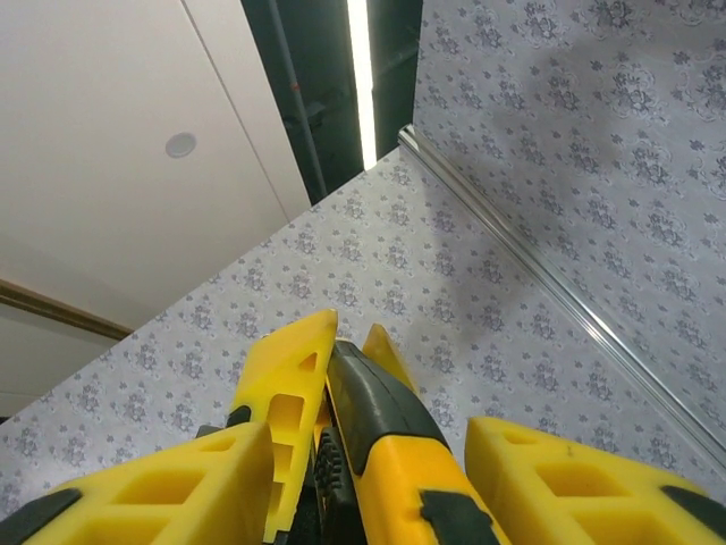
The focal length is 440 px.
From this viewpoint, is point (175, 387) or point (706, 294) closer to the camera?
point (706, 294)

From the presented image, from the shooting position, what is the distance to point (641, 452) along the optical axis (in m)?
0.694

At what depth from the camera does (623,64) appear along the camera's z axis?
0.446 meters

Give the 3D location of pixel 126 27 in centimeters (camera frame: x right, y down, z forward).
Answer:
(-75.0, -77.2, 138.2)

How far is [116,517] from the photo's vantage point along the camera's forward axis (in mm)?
61

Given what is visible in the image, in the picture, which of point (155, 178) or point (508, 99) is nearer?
point (508, 99)

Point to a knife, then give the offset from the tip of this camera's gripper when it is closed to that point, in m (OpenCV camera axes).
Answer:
[380,466], offset (0.001, -0.006, -0.026)

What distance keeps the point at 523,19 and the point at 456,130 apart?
259 millimetres

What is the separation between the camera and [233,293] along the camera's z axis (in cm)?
82.0

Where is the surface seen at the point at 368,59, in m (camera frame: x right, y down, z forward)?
(0.018, -1.062, 2.197)

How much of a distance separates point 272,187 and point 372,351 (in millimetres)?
2533

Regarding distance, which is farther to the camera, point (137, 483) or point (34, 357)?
point (34, 357)

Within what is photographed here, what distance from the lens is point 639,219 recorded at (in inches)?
21.81

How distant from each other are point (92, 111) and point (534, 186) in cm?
147.6

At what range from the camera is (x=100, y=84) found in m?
1.436

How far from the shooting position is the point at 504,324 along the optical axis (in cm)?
77.5

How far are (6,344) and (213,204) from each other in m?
1.048

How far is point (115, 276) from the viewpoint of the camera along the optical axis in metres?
2.038
